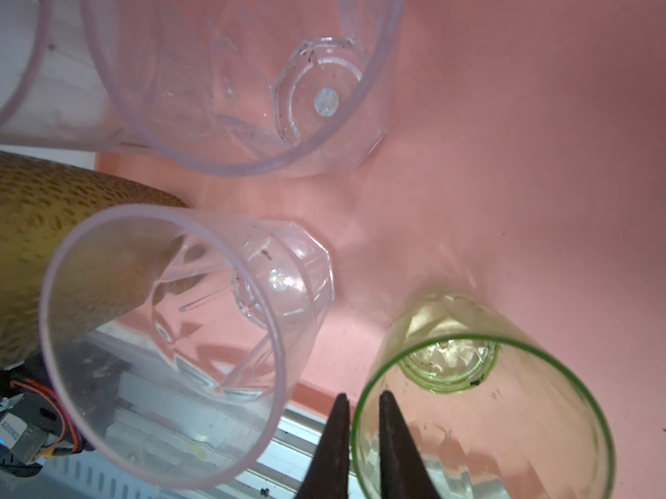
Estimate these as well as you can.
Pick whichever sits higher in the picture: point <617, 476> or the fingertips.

the fingertips

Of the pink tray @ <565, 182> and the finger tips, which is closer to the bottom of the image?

the finger tips

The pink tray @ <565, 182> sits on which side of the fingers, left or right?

right

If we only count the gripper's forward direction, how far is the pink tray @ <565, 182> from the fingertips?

approximately 0.074 meters

